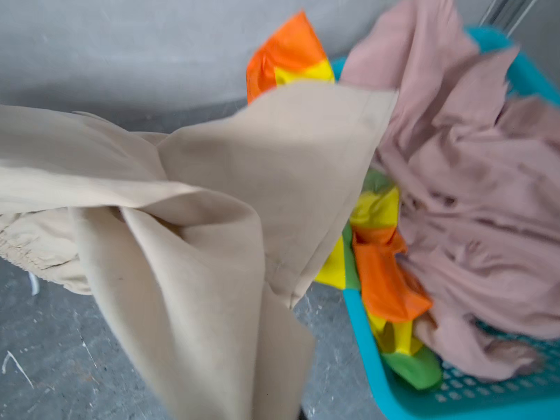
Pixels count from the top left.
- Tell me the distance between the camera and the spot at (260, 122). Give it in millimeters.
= 237
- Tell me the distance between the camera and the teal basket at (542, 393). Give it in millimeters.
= 181
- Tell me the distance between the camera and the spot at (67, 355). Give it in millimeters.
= 302
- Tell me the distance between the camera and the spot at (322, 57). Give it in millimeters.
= 261
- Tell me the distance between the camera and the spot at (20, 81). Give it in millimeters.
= 362
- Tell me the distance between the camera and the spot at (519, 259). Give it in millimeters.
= 223
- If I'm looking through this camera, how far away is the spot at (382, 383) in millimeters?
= 182
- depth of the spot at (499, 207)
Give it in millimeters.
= 228
